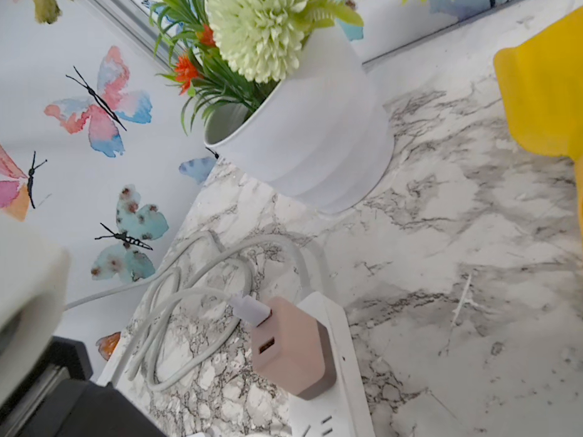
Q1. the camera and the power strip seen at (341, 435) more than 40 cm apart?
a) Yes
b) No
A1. b

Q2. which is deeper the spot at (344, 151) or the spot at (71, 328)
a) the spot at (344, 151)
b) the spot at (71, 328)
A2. b

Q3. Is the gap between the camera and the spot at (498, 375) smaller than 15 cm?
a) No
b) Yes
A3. a

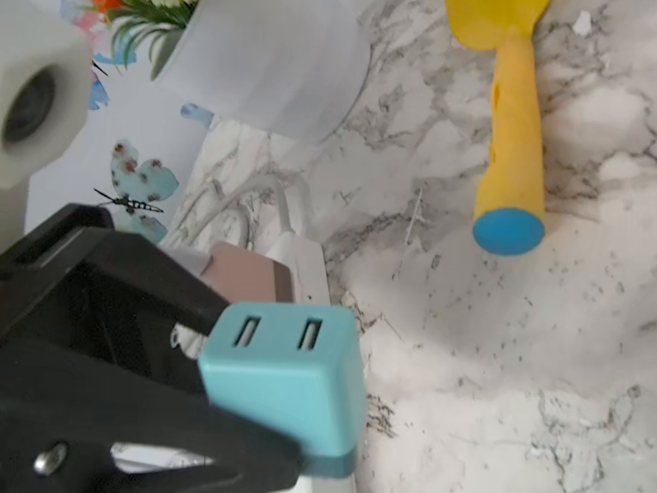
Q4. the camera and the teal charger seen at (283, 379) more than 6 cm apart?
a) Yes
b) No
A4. a

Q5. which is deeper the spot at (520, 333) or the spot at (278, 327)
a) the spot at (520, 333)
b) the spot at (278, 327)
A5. a

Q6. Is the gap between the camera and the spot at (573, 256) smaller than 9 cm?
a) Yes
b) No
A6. b

